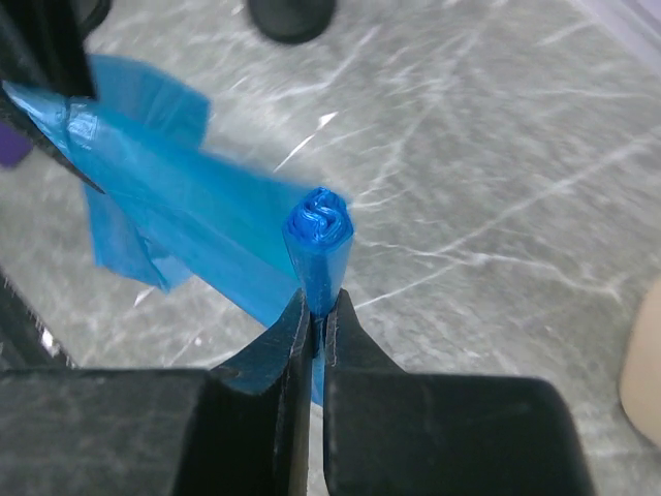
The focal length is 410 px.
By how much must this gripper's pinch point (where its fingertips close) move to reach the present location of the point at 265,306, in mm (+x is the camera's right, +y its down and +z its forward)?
(-23, 6, 13)

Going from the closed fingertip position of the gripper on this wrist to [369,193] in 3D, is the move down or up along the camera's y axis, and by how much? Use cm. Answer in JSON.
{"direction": "up", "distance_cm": 7.7}

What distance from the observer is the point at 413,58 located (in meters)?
0.46

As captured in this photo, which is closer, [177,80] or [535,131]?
[535,131]

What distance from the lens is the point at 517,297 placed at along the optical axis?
17.14 inches

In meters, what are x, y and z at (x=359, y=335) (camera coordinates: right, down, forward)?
(0.005, 0.022, 0.098)

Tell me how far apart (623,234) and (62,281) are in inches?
25.41

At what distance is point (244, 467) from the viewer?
47 millimetres

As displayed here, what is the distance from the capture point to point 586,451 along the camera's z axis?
42.0 cm

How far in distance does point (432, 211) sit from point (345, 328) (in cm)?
36.6

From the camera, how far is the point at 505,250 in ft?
1.44

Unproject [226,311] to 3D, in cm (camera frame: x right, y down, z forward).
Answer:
(-12.8, 7.6, 46.7)

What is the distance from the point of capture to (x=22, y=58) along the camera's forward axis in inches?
4.77

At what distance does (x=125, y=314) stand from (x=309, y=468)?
47.1cm

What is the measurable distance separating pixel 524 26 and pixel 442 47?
9.3cm

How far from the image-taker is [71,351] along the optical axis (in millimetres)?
484

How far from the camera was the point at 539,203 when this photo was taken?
1.439 feet

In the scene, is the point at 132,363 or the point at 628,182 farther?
the point at 132,363

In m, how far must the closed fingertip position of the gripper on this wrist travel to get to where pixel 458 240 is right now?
0.33

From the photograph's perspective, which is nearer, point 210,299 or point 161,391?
point 161,391

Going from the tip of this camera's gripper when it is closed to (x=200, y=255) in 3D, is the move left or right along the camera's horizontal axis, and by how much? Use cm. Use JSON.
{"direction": "left", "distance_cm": 4.8}

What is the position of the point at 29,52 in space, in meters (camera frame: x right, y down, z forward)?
(-0.094, -0.059, 0.122)

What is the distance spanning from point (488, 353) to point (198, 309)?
0.33 m

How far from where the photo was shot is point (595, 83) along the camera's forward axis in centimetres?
44.0

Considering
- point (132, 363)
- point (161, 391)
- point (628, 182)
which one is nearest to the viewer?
point (161, 391)

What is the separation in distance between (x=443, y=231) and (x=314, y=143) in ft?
0.58

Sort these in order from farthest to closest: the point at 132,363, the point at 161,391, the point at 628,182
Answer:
the point at 132,363
the point at 628,182
the point at 161,391
